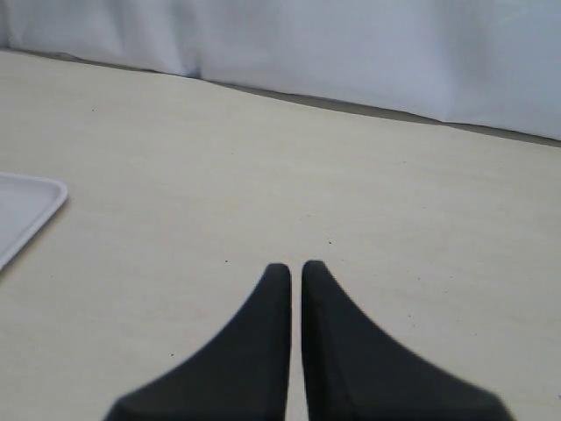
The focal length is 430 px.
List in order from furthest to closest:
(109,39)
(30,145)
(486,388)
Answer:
(109,39) > (30,145) > (486,388)

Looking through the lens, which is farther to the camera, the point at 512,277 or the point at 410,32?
the point at 410,32

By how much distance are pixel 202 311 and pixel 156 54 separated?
19.59 inches

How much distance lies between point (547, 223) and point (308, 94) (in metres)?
0.364

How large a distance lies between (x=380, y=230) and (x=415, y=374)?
1.275 feet

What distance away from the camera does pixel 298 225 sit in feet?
1.428

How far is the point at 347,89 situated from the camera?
0.644 metres

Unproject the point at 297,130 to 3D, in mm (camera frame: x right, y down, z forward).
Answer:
(26, -88, 609)

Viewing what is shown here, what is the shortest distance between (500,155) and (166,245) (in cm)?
47.1

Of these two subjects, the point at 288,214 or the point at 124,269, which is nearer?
the point at 124,269

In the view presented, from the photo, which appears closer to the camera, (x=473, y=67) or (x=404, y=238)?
(x=404, y=238)

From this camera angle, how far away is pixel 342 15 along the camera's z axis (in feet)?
1.949

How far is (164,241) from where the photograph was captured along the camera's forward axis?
1.301 ft

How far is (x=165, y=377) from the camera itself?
6.5 centimetres

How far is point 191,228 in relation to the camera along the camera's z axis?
417 millimetres

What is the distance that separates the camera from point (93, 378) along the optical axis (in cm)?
28.5

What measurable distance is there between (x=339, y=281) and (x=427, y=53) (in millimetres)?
374

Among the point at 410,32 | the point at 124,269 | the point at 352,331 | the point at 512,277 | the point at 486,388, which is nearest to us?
the point at 352,331

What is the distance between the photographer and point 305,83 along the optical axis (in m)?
0.657

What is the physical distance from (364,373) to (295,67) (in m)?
0.622

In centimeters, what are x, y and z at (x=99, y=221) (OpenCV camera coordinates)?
(-17.1, 2.7, 41.2)

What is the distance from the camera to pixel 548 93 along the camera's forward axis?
1.902ft

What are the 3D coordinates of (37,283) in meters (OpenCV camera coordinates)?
(-0.190, 0.071, 0.343)
